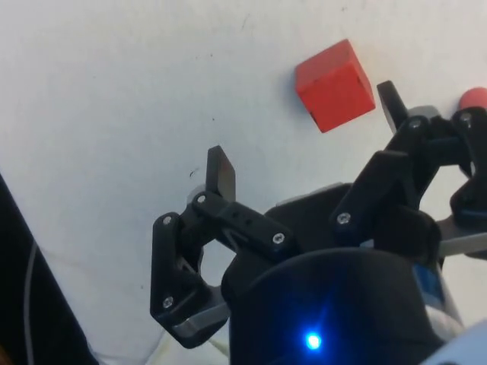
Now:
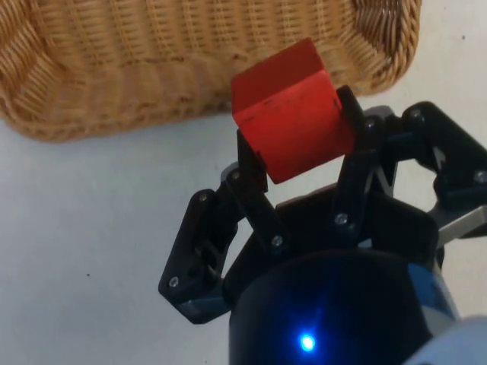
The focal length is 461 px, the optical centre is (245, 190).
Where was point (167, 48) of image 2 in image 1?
out of view
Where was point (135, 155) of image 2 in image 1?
out of view
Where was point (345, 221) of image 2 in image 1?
moved
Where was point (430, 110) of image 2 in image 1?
moved
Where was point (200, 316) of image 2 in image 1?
moved
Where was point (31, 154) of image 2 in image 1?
out of view
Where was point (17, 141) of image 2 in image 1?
out of view
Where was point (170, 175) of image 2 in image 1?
out of view
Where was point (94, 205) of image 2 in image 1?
out of view
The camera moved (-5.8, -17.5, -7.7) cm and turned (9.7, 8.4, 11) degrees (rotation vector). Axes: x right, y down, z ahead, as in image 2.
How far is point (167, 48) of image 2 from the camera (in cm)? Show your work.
Match in image 1: out of view, so can't triangulate
Estimated depth ~ 35.2 cm
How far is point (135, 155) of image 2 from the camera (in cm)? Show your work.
Match in image 1: out of view, so can't triangulate
Estimated depth ~ 40.2 cm
